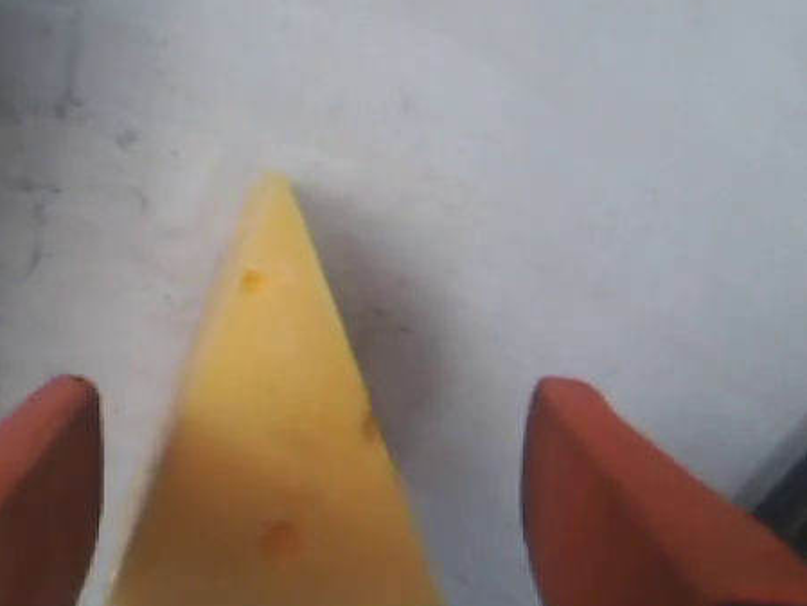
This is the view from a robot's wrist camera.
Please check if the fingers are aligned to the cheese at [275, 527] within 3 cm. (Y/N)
Y

